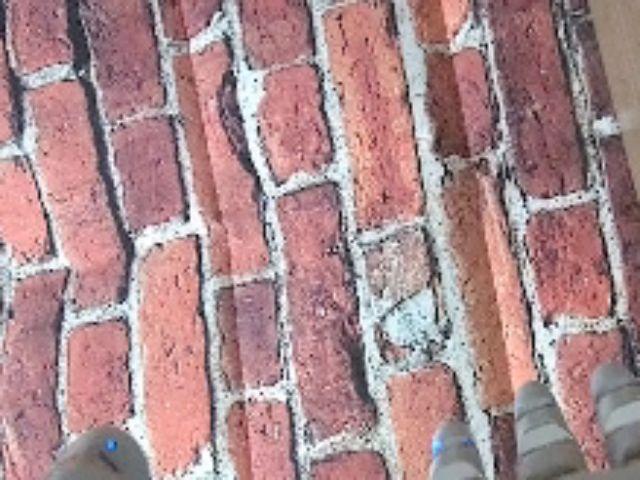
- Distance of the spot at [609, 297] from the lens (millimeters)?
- 469 mm
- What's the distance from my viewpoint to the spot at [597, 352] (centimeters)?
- 46.6 cm
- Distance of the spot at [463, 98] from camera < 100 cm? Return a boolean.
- True
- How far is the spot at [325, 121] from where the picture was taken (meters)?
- 0.562 m
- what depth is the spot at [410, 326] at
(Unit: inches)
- 20.0 in
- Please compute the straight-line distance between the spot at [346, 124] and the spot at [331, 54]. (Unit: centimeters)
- 5.7 cm
